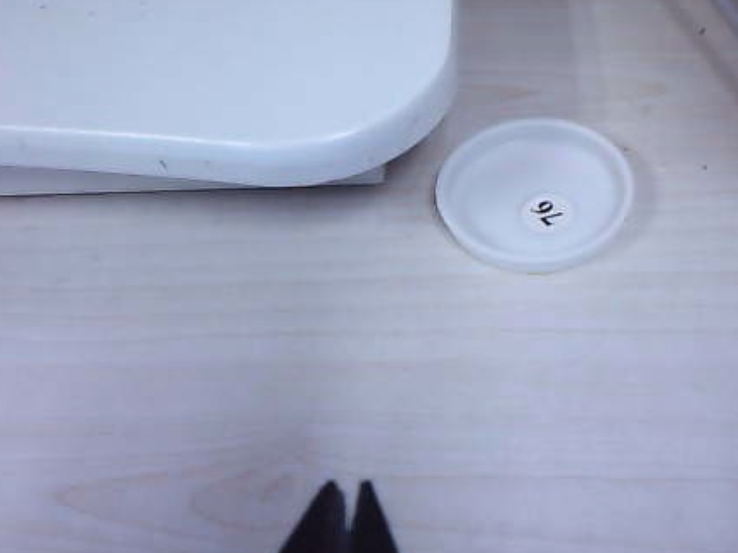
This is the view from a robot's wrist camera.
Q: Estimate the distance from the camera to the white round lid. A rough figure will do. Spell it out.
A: two hundred eighty millimetres
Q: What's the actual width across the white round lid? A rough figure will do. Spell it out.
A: seventy millimetres
